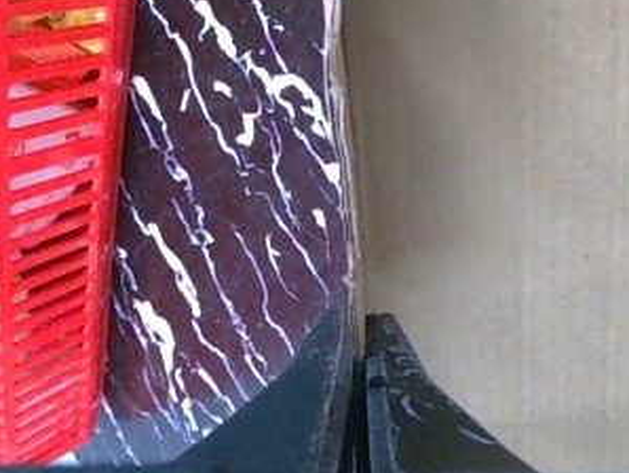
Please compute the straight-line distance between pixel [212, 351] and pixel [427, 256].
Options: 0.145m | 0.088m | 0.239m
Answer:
0.239m
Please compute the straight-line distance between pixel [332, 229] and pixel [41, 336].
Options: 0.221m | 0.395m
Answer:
0.221m
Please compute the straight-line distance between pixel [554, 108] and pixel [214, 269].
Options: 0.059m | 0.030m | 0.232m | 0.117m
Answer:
0.232m
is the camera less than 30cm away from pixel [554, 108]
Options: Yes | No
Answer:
Yes
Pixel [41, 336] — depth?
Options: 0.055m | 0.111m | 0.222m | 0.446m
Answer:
0.446m
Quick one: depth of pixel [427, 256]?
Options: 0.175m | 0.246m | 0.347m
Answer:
0.175m
